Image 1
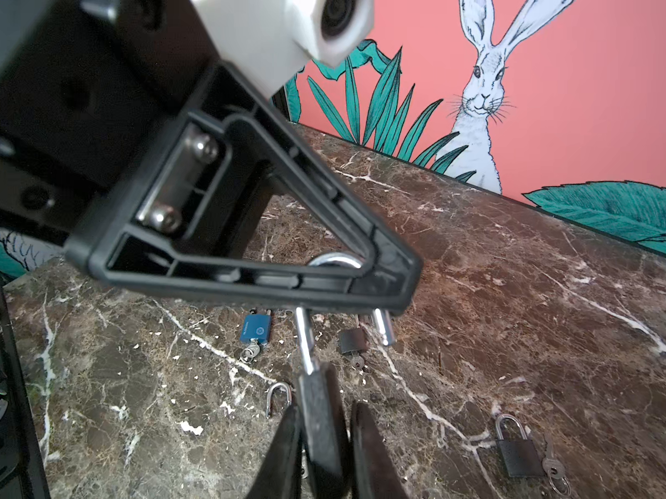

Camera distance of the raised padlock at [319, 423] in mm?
approximately 72 mm
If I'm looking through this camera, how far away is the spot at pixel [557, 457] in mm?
approximately 271 mm
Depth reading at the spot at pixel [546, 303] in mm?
approximately 374 mm
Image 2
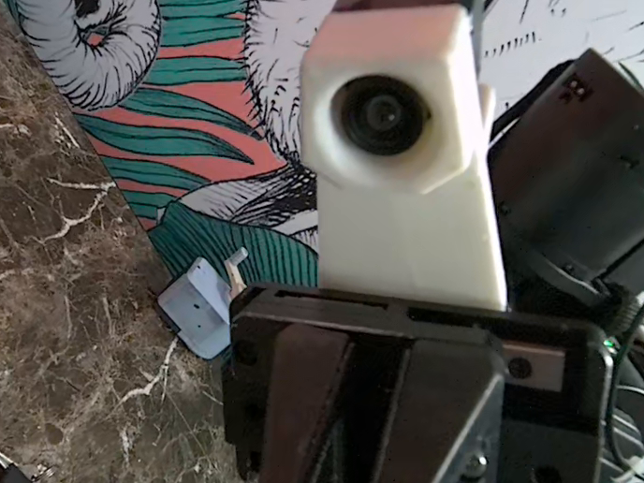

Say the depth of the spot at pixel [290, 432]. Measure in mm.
approximately 143 mm
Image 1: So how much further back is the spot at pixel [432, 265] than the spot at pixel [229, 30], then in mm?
approximately 333 mm
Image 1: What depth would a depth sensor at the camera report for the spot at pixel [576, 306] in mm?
approximately 368 mm
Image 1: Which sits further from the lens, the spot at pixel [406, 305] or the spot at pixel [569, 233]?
the spot at pixel [569, 233]
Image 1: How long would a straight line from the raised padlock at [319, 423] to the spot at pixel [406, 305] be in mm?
approximately 37 mm
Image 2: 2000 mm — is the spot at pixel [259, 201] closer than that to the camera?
yep
